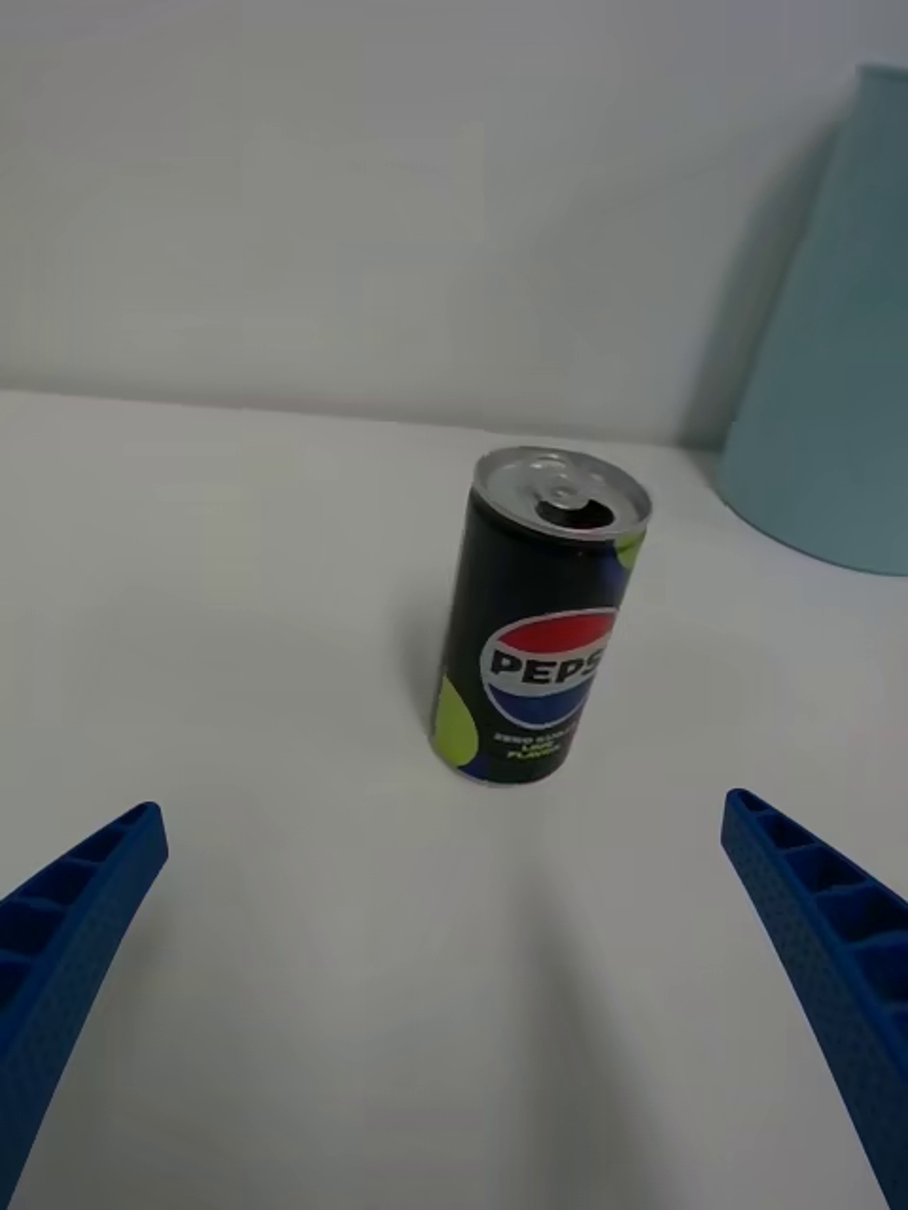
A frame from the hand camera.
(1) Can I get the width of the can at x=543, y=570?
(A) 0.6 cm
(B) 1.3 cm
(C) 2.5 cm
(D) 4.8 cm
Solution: D
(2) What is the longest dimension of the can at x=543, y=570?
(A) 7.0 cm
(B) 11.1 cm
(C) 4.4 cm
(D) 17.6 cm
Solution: B
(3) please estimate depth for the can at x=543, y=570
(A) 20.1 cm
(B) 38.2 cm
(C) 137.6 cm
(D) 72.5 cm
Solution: A
